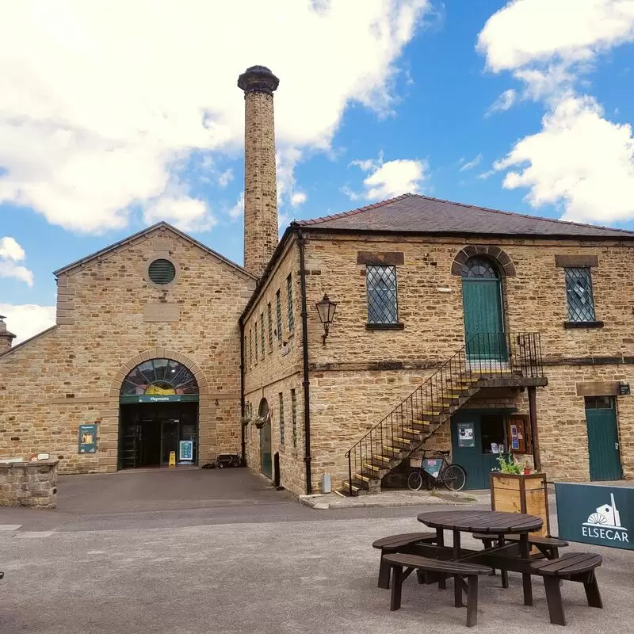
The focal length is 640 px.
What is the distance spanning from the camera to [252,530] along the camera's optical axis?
31.2 feet

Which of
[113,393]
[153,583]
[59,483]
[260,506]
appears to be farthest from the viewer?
[113,393]

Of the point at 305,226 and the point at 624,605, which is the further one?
the point at 305,226

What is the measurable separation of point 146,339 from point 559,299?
49.4ft

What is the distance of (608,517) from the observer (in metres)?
6.41

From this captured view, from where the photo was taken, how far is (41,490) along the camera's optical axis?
12.7 metres

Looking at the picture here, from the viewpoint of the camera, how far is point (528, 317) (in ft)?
48.3

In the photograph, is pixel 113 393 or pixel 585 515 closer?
pixel 585 515

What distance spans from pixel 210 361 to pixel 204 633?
64.9 ft

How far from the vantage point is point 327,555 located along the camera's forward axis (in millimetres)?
7535

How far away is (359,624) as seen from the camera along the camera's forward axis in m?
5.09

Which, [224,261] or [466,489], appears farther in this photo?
[224,261]

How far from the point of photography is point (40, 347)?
22938 millimetres

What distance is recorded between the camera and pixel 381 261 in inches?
562

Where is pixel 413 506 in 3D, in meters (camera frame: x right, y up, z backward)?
(1.74, -3.44, -11.52)

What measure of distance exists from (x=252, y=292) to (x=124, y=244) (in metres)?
5.21

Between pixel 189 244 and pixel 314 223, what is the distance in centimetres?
1186

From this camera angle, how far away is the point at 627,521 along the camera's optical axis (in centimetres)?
622

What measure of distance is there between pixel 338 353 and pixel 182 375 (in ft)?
39.5

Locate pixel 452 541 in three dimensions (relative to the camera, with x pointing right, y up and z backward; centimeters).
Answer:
(174, -289, -820)

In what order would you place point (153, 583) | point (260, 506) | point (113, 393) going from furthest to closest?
point (113, 393) → point (260, 506) → point (153, 583)

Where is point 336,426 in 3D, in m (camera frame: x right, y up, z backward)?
(0.41, -2.31, -13.39)

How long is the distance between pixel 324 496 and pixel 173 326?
13134 mm
